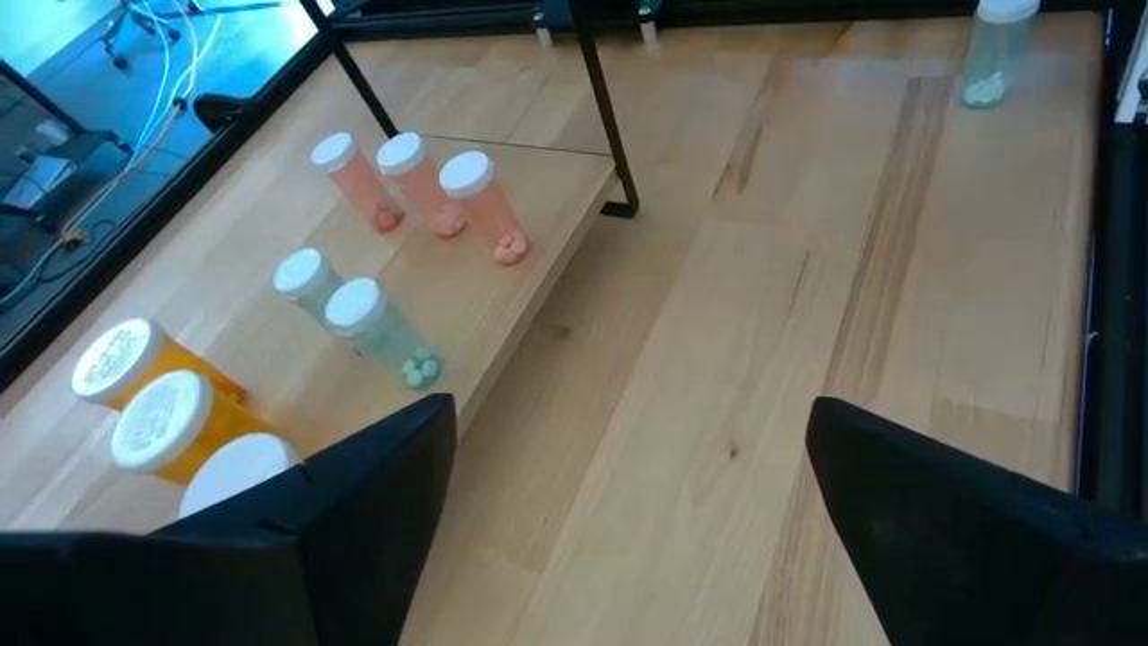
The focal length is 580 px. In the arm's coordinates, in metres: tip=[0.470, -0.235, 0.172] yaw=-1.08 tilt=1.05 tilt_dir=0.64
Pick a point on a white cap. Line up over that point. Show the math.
White cap: at (253, 458)
Where the gripper would land: (704, 625)
Error right in the picture ≈ -0.150 m
Error up in the picture ≈ 0.042 m
Picture right, in the arm's axes = (cos(yaw), sin(yaw)) = (cos(-1.08), sin(-1.08)) = (0.471, -0.882)
Picture up, in the arm's axes = (-sin(yaw), cos(yaw)) = (0.882, 0.471)
Move = error right · picture right + error up · picture up = -0.150 · (0.471, -0.882) + 0.042 · (0.882, 0.471) = (-0.034, 0.152) m
Target = tip + move = (0.470, -0.235) + (-0.034, 0.152) = (0.436, -0.083) m
Length of the move = √((-0.034)² + 0.152²) = 0.156 m
Lined up before moving (within 0.02 m)? 0.156 ≥ 0.02, so no
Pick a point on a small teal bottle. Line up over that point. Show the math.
Small teal bottle: at (998, 45)
Where the gripper would land: (704, 625)
Error right in the picture ≈ 0.200 m
Error up in the picture ≈ 0.266 m
Picture right, in the arm's axes = (cos(yaw), sin(yaw)) = (cos(-1.08), sin(-1.08)) = (0.471, -0.882)
Picture up, in the arm's axes = (-sin(yaw), cos(yaw)) = (0.882, 0.471)
Move = error right · picture right + error up · picture up = 0.200 · (0.471, -0.882) + 0.266 · (0.882, 0.471) = (0.329, -0.051) m
Target = tip + move = (0.470, -0.235) + (0.329, -0.051) = (0.799, -0.286) m
Length of the move = √(0.329² + (-0.051)²) = 0.333 m
Lined up before moving (within 0.02 m)? 0.333 ≥ 0.02, so no
